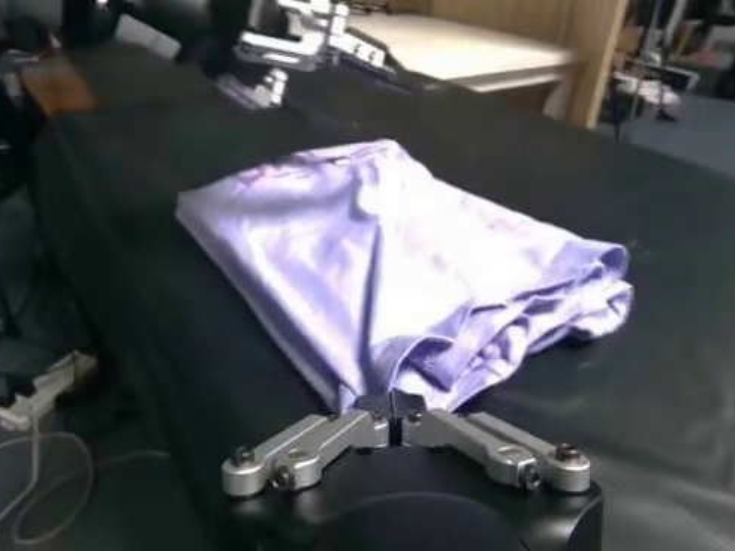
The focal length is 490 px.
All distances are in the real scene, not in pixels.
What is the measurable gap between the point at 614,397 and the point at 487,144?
0.393m

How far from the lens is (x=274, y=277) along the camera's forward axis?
0.286 meters

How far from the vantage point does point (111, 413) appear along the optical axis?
0.961 meters

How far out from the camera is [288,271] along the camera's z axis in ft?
0.957

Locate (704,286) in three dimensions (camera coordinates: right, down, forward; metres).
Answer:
(0.247, 0.008, 0.360)

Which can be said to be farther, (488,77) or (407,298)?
(488,77)

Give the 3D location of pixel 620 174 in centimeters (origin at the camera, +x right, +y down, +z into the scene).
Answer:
(27.2, -10.8, 53.0)

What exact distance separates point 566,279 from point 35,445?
3.291ft

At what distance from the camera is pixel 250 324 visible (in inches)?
11.81

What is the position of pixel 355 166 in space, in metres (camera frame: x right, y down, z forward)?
(-0.009, -0.082, 0.376)

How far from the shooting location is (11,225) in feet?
5.024

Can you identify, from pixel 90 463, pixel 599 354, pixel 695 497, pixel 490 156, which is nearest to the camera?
pixel 695 497

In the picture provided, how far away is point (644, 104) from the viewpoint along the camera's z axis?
3705mm

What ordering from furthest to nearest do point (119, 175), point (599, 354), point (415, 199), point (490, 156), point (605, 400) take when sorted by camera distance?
1. point (490, 156)
2. point (119, 175)
3. point (415, 199)
4. point (599, 354)
5. point (605, 400)

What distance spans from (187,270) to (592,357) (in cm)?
27.1

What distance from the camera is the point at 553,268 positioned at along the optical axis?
12.00 inches

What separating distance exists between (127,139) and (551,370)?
50.1cm

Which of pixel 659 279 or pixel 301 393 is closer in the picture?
pixel 301 393

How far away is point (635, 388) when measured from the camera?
0.897 ft

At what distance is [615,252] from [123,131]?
0.532 meters

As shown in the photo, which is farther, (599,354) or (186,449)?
(599,354)

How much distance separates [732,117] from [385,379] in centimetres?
459.8

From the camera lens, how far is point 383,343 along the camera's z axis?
234 mm
